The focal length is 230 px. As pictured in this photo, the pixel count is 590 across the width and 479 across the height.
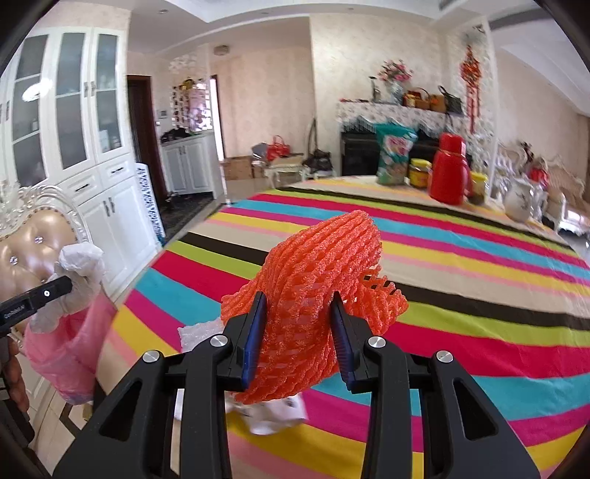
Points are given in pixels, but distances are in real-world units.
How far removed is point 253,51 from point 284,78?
2.693 feet

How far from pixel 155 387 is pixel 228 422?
19.0cm

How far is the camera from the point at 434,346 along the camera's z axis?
9.21 inches

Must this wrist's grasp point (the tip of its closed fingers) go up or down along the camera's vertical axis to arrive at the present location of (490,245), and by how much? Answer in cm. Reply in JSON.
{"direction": "up", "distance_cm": 3.3}

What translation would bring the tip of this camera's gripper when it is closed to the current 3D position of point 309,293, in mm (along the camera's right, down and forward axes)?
(5, -13, -25)

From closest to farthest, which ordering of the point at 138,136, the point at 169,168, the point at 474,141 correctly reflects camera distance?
the point at 474,141, the point at 138,136, the point at 169,168

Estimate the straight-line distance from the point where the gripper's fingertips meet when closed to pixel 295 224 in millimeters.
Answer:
427

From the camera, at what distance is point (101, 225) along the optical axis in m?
1.21

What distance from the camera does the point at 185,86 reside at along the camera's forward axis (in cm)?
249.9

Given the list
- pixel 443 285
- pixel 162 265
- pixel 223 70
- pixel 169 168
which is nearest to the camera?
pixel 443 285

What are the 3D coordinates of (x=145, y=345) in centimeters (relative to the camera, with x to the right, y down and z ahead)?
(-21.9, 14.7, 25.1)

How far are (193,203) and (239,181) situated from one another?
1057mm

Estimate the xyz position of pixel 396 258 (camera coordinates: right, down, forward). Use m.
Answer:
(0.190, 0.028, 0.407)

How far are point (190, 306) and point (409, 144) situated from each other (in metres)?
0.84

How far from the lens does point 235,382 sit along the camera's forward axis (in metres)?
0.06

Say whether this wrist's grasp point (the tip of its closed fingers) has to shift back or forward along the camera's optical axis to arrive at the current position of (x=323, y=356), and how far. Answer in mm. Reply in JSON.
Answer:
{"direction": "back", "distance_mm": 20}

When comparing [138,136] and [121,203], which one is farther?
[138,136]

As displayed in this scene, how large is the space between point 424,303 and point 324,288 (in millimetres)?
275

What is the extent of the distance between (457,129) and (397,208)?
2299mm

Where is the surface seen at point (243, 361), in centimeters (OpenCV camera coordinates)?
(-1.8, 4.0, 6.8)

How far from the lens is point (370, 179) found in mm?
857

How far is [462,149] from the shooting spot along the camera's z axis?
0.55 metres

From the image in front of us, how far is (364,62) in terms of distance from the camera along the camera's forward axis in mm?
1946

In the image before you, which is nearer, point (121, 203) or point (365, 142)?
point (121, 203)

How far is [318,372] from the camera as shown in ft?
0.35

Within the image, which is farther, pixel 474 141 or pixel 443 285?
pixel 474 141

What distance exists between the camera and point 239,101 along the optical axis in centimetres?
350.6
